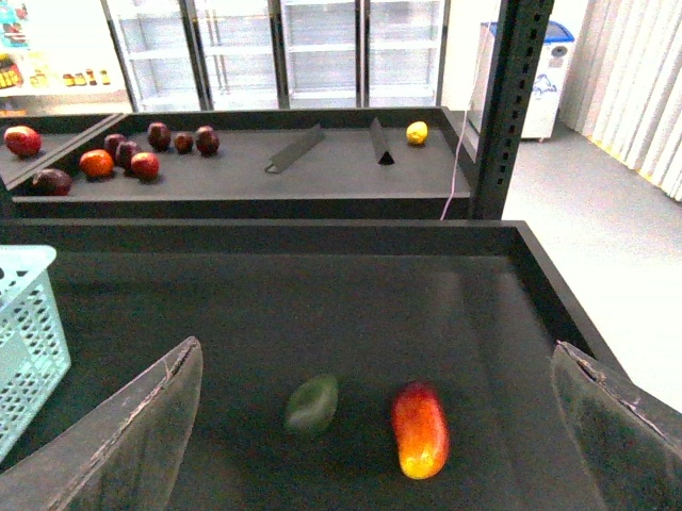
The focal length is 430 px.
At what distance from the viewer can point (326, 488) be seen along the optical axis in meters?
0.466

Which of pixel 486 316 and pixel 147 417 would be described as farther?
pixel 486 316

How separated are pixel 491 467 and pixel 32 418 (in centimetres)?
57.6

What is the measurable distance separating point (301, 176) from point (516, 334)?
738 mm

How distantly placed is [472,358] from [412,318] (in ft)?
0.386

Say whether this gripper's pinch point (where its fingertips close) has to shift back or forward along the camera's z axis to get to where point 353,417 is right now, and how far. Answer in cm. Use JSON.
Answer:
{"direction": "forward", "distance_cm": 43.8}

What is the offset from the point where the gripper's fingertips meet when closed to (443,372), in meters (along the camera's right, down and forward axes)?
(0.139, 0.137, 0.505)

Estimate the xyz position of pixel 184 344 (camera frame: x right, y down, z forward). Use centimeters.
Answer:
(-3.5, 1.9, 9.4)

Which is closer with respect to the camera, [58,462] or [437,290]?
[58,462]

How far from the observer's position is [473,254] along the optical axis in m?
0.854

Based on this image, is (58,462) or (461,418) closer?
(58,462)

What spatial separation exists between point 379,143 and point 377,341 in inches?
32.99

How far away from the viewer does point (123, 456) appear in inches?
2.70

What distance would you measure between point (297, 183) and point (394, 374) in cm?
68.8

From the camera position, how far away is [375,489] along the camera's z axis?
1.521ft

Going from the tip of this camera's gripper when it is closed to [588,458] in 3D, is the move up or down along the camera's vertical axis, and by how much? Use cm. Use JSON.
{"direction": "down", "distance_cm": 1.9}

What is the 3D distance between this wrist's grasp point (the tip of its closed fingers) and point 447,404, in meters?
0.501

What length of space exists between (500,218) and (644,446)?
2.730 ft

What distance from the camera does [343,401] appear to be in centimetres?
55.8

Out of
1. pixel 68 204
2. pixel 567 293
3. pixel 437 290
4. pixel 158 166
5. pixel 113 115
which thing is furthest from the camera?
pixel 113 115

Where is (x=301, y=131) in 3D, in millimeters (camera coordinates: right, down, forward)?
(-146, -468, 1534)

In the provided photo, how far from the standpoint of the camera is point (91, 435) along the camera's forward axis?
0.221 feet

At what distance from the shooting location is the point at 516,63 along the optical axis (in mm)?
677

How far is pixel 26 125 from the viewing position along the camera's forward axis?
158.7 cm

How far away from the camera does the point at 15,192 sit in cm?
104.0

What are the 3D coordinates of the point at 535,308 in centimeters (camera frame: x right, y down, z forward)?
(33.2, 8.1, 72.2)

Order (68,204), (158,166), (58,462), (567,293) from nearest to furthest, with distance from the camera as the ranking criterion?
(58,462), (567,293), (68,204), (158,166)
